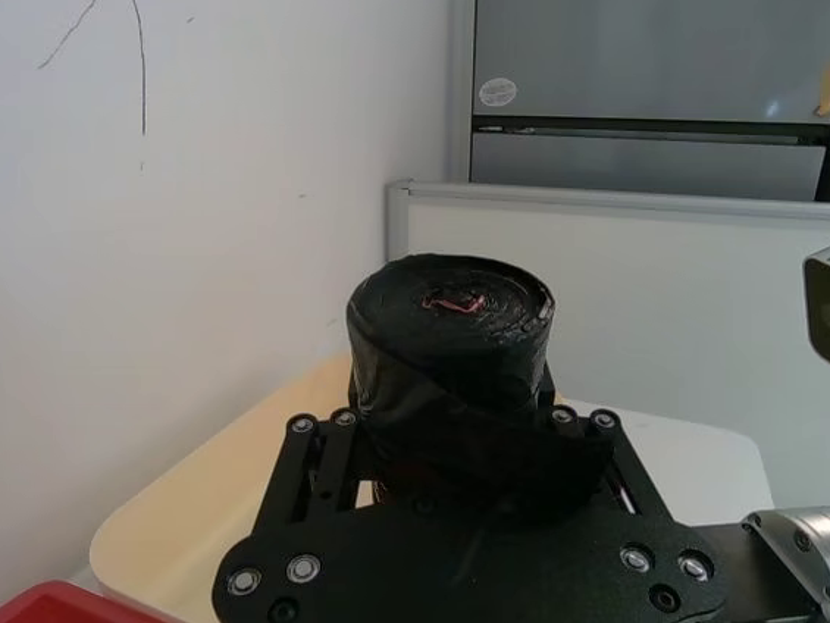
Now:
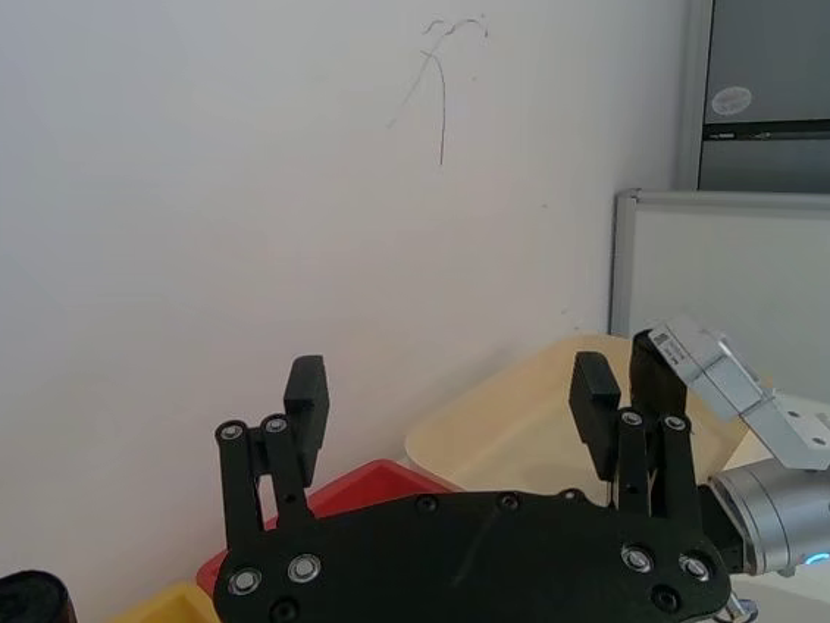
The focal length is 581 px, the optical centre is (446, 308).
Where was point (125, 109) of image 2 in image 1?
out of view
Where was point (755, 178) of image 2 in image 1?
[522, 173]
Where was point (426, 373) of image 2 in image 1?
[143, 423]
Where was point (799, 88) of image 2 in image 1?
[558, 85]
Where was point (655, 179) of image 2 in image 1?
[429, 171]
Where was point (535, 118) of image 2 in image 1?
[283, 86]
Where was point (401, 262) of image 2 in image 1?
[85, 272]
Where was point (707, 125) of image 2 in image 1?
[475, 116]
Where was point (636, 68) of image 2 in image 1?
[402, 46]
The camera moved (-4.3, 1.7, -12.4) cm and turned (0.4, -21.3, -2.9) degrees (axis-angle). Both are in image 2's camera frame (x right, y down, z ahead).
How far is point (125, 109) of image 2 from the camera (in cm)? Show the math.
Same point in image 1: out of view, so can't triangulate
Depth by eye ≈ 35.7 cm
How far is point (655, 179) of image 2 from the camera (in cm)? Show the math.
Same point in image 1: (429, 171)
Lens distortion: small
Without the rotation = (429, 171) rotated by (-0.4, 21.3, 2.9) degrees = (660, 172)
Disparity in y = 172 − 179 = -7 px, too small to triangulate
Depth by eye ≈ 109.7 cm
